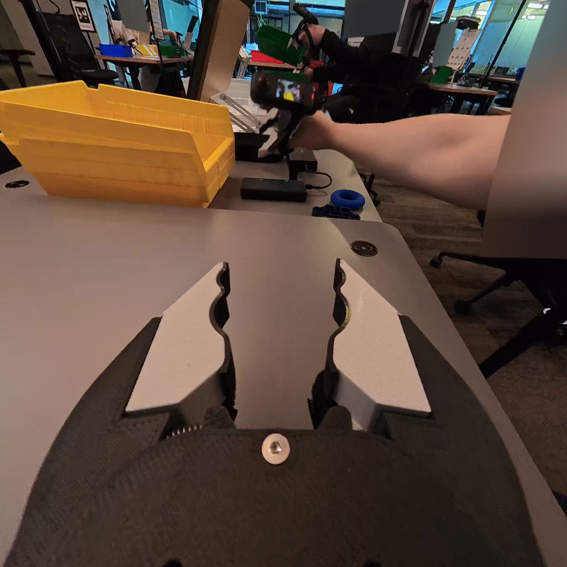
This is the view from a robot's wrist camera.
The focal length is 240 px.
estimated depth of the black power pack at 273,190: 18 inches
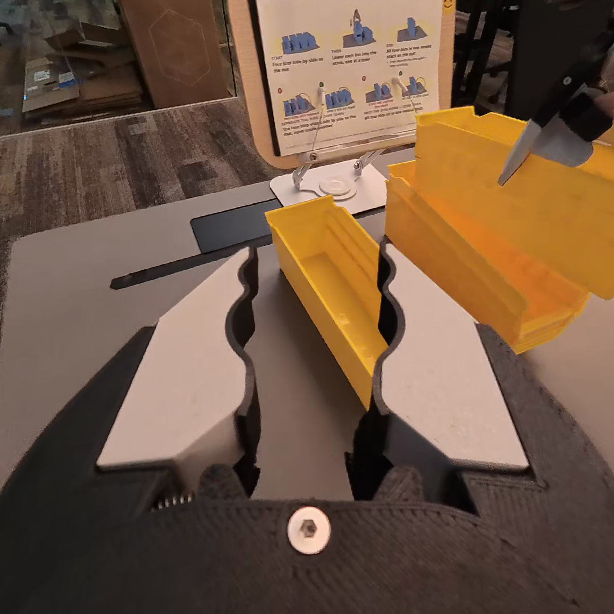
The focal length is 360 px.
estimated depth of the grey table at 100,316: 20 inches
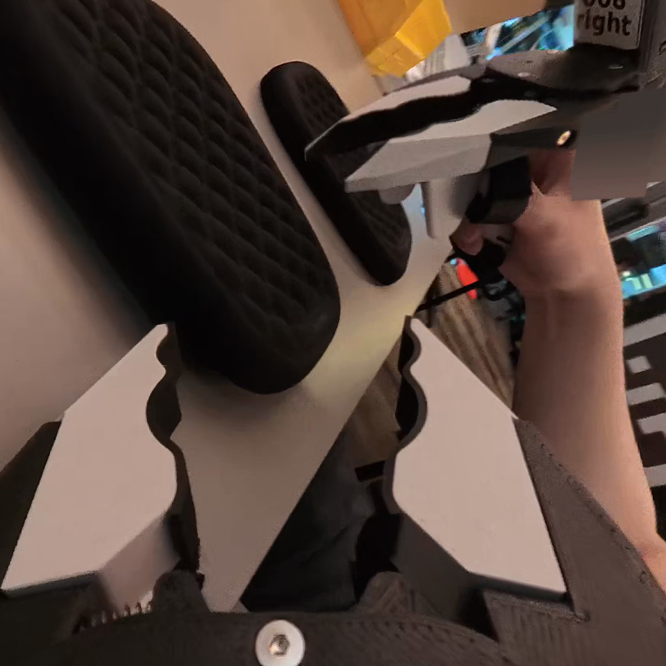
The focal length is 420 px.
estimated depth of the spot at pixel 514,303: 191 inches
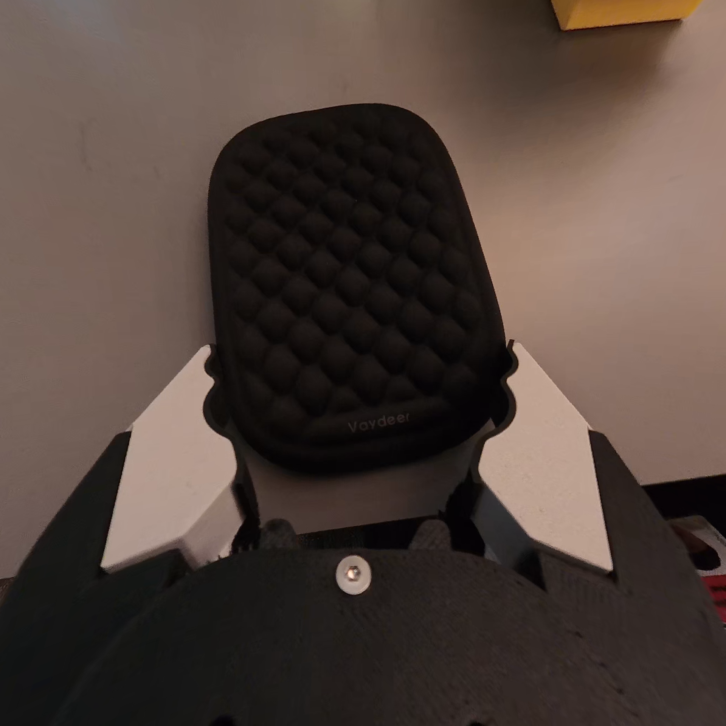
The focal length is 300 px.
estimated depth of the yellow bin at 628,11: 7 inches
